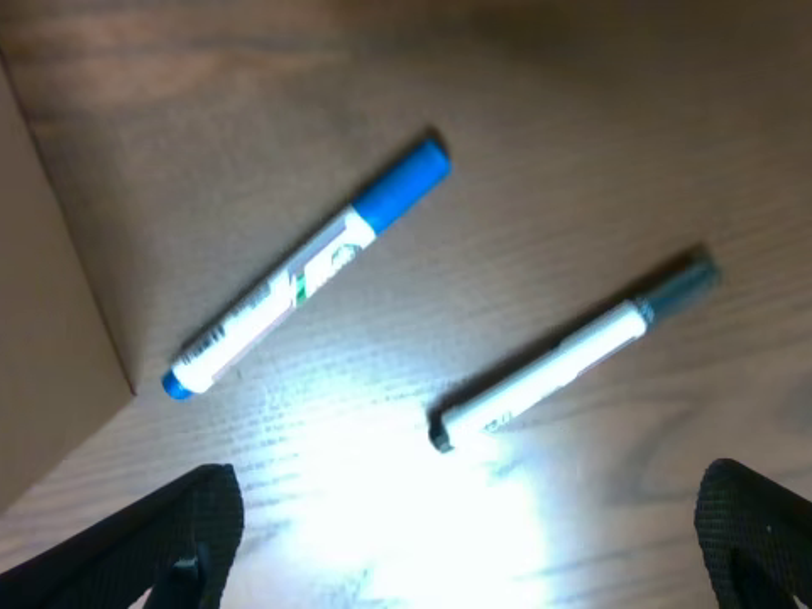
Q1. In image terms, is the needed movement of the blue-capped white marker at pixel (391, 195) to the left or to the right to align it with the gripper? Answer in JSON.
A1. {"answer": "right"}

Q2. Does the straight-line distance between the gripper's fingertips and the black-capped white marker at pixel (621, 327) exceed 0.36 metres? Answer in JSON.
A2. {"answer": false}

Q3. Does 0.3 metres of forward motion overshoot the blue-capped white marker at pixel (391, 195), in terms of where the gripper's fingertips end up? Answer in JSON.
A3. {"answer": true}

Q4. To head to the black-capped white marker at pixel (621, 327), should the blue-capped white marker at pixel (391, 195) move down or up in the image? Answer in JSON.
A4. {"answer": "down"}

